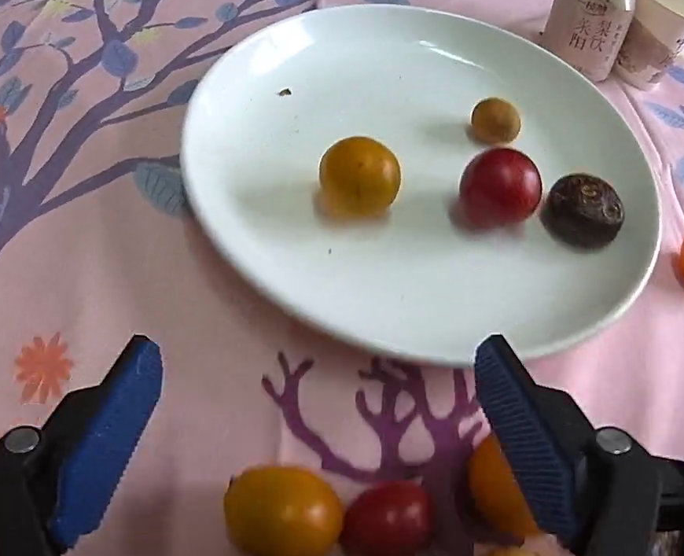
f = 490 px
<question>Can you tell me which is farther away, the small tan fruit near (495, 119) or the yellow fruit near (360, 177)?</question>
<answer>It's the small tan fruit.</answer>
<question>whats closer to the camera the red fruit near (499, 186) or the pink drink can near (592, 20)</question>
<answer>I'd say the red fruit.</answer>
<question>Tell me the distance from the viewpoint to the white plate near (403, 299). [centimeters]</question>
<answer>I'd say 21.0 cm.</answer>
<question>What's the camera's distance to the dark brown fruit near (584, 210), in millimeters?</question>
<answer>It's about 217 mm away.</answer>
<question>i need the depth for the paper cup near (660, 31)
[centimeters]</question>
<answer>About 28.4 cm from the camera.</answer>
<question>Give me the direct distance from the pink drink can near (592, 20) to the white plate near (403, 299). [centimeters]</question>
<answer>Estimated: 26.3 cm.</answer>
